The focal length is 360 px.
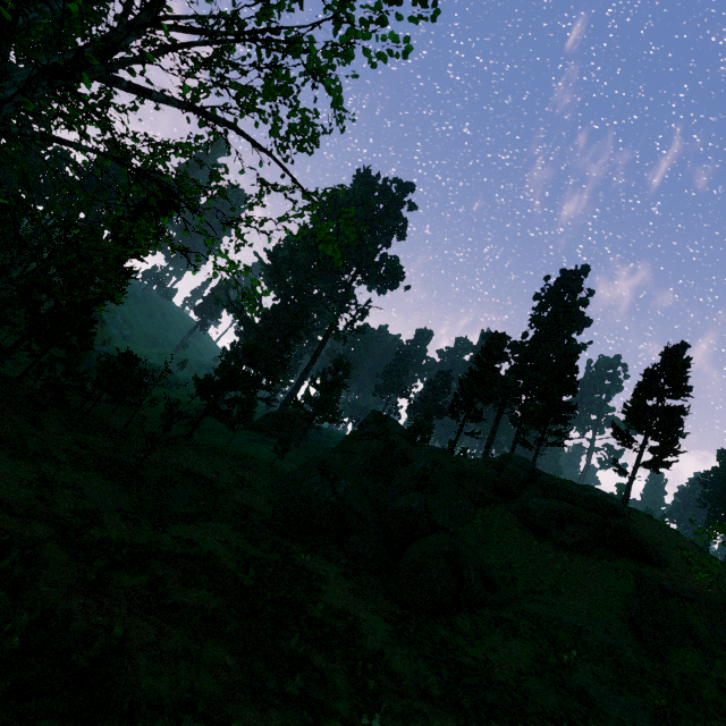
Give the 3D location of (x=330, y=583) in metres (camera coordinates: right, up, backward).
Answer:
(-1.46, -9.99, -16.44)

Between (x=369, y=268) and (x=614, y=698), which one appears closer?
(x=614, y=698)

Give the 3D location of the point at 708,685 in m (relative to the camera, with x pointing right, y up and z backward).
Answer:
(15.67, -14.64, -16.47)

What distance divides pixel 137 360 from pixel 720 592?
136ft

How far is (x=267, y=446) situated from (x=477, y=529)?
108 feet

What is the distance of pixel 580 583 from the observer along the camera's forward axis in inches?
835

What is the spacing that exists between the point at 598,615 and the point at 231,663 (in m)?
20.4

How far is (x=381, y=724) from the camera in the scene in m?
8.40

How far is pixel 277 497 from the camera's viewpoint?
27031mm

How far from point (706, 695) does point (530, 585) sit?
7593 millimetres

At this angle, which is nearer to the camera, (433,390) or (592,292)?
(592,292)

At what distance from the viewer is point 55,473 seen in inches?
607

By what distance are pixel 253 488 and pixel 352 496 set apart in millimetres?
10281

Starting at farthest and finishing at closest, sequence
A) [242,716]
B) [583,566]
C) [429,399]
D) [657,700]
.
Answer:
1. [429,399]
2. [583,566]
3. [657,700]
4. [242,716]

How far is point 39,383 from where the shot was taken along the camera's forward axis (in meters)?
39.9

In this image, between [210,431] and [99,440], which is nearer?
[99,440]

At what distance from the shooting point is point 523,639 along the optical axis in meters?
15.5

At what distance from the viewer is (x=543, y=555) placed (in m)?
23.3

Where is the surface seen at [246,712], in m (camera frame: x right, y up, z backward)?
(-2.14, -6.43, -6.67)

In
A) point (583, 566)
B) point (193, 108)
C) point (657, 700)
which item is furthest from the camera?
point (583, 566)

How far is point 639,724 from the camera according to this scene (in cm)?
1191

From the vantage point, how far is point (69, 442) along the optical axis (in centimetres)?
2072

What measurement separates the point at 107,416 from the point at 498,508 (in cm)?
4001
